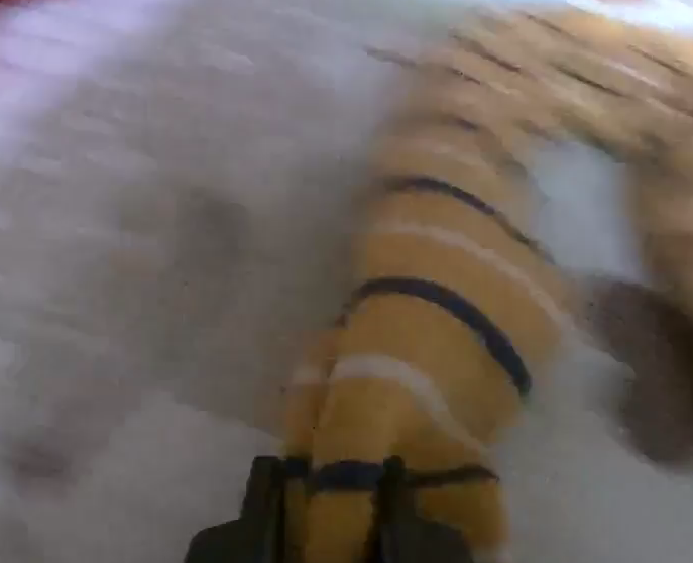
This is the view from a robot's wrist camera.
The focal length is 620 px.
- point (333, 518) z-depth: 4.1in
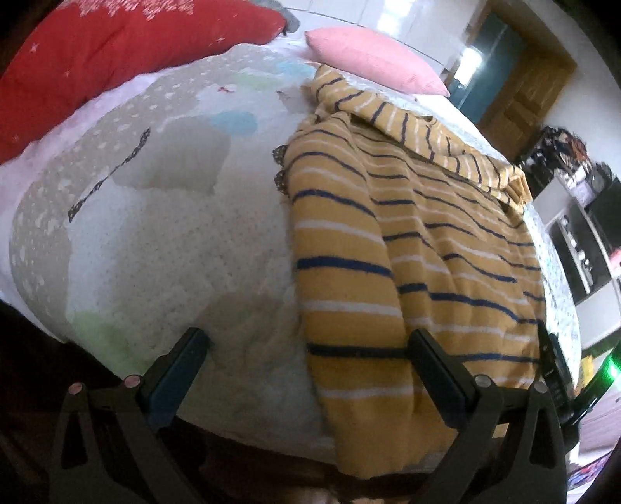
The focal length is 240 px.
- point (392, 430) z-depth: 3.5in
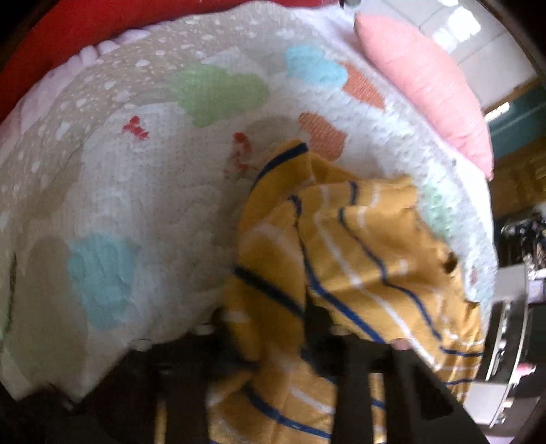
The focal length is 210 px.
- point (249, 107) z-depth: 5.3in
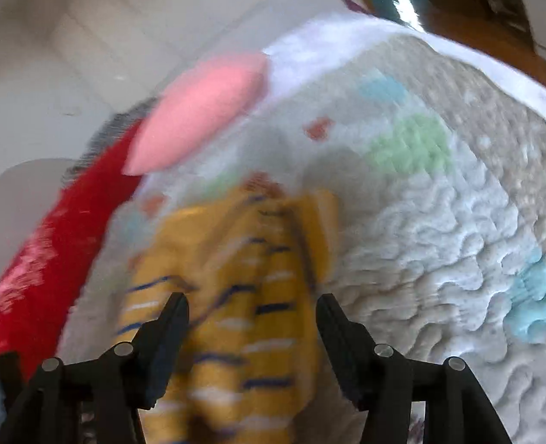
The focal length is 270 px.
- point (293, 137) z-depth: 13.5in
